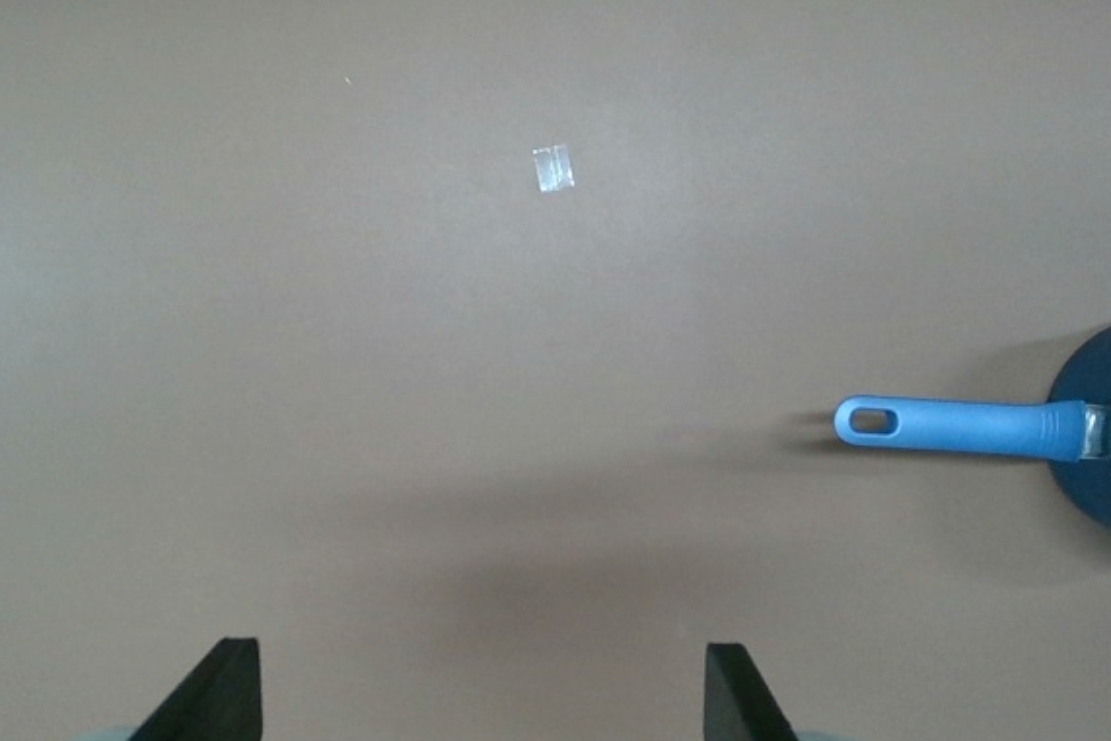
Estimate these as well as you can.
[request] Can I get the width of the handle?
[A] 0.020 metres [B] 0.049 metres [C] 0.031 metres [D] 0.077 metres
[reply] C
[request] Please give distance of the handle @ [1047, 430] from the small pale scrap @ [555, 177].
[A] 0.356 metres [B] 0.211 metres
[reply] A
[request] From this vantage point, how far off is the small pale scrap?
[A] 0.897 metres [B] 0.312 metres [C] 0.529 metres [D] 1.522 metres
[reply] C
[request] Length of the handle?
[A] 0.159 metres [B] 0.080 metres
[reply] A
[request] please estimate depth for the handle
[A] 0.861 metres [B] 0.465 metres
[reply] B
